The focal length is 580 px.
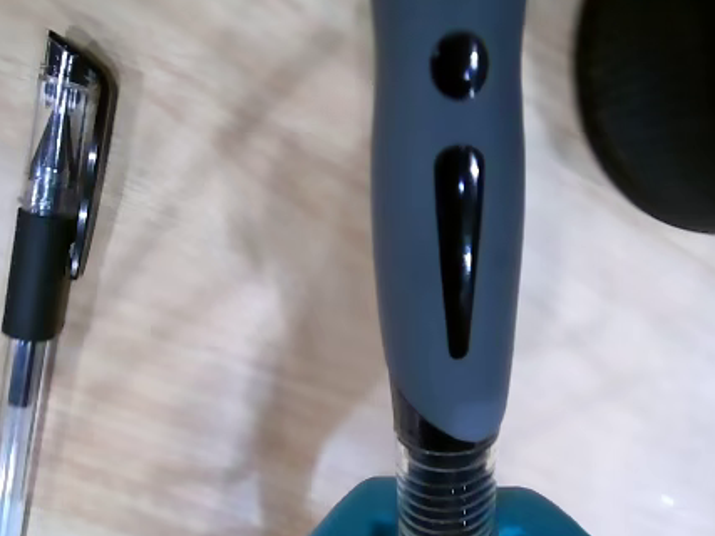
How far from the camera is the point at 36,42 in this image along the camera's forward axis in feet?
0.50

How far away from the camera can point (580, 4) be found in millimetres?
153

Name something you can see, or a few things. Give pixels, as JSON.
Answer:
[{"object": "grey-and-clear pen", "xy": [449, 170]}]

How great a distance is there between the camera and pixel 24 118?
0.15 metres

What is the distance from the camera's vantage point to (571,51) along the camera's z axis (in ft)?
0.50
